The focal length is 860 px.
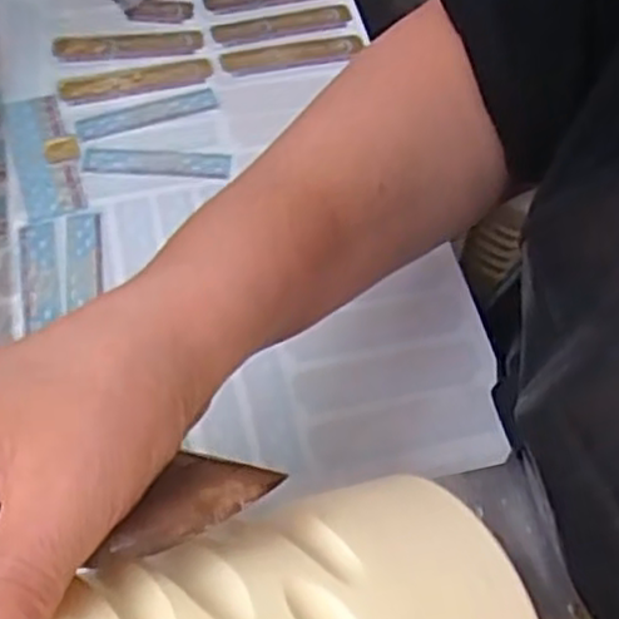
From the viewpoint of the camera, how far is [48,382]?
0.23m

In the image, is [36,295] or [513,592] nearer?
[513,592]

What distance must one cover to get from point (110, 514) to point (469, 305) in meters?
0.28

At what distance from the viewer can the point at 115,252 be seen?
0.47m

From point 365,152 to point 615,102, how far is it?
8.9cm

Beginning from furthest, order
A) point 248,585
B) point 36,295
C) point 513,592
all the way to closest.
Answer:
point 36,295
point 513,592
point 248,585

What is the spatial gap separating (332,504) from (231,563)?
45 mm

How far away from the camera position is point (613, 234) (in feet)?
0.93

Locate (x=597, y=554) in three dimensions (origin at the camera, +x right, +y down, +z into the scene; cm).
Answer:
(10.1, 8.6, 29.7)

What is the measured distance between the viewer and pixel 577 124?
0.31m

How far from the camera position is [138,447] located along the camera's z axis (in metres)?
0.23

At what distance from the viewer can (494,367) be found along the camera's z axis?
433 millimetres

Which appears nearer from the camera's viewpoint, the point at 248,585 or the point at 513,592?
the point at 248,585

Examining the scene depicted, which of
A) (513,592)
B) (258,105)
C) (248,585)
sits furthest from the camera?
(258,105)

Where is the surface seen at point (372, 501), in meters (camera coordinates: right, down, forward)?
(0.021, 0.063, 0.278)

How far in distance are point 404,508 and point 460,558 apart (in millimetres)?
24

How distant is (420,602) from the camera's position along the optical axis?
0.830ft

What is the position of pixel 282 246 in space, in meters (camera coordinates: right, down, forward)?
(-0.009, -0.020, 0.278)

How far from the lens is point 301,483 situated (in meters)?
0.40

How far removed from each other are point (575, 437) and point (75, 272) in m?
0.27

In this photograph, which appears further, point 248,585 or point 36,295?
point 36,295

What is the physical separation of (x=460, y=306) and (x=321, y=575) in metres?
0.23

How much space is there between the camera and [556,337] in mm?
301
